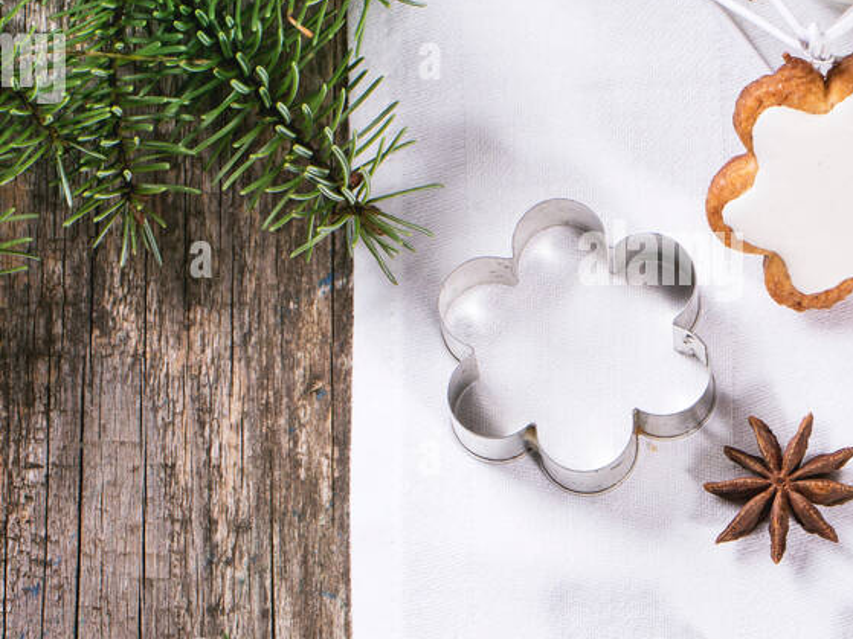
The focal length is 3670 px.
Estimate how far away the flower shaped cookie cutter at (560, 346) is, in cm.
87.5
